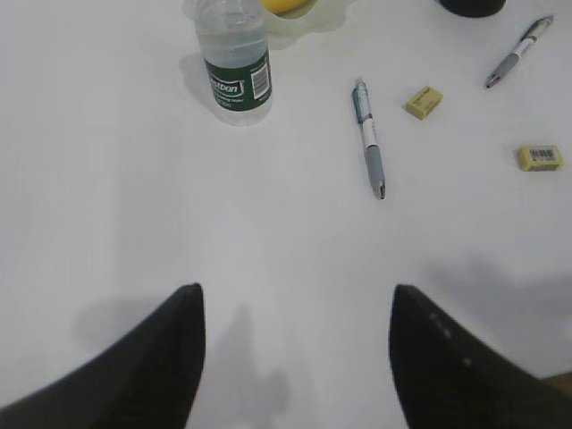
Q1. Would moving right or moving left take the gripper toward the pen seen at (360, 96)?
A1. right

Q2. Along the camera's axes, how far is it from the pen seen at (360, 96) to the bottle seen at (231, 26) in each of left/right, up/down and forward/back? I need it in cm. Count right and up and forward as positive.
A2. [-11.7, 3.4, -9.0]

